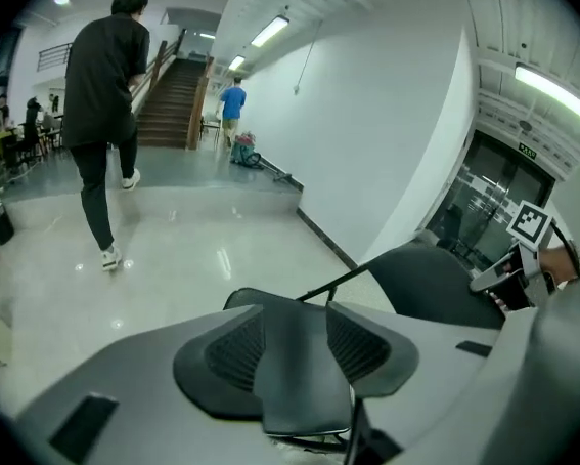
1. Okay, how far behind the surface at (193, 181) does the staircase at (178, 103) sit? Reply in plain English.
Depth difference is 0.99 meters.
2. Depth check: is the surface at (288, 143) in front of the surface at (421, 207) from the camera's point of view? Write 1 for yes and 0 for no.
0
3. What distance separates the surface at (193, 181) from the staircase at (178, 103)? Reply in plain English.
The distance is about 2.84 meters.
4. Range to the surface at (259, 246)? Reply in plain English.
Around 1.28 meters.
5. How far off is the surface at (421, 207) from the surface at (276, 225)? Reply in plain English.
Roughly 1.69 meters in a straight line.
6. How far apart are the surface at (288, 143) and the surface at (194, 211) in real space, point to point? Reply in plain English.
1.50 meters or so.
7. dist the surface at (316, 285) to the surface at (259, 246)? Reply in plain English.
0.56 meters or so.
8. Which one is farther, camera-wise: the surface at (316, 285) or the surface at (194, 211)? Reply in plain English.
The surface at (194, 211) is farther.
